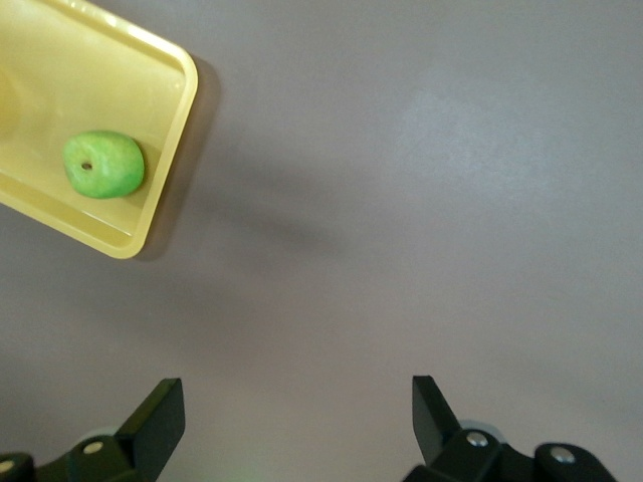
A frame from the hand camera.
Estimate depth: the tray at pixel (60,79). 46.5 cm
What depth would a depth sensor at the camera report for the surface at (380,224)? 45.6 cm
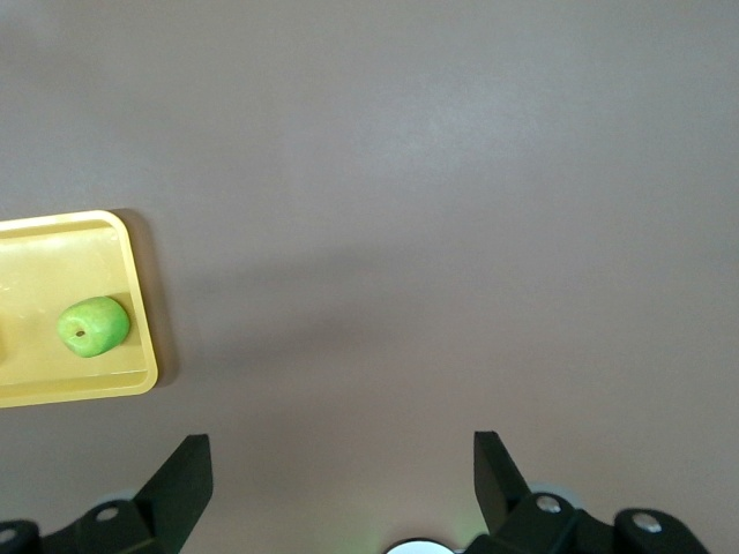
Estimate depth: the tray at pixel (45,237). 61.8 cm
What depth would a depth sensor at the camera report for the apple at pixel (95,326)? 56.9 cm
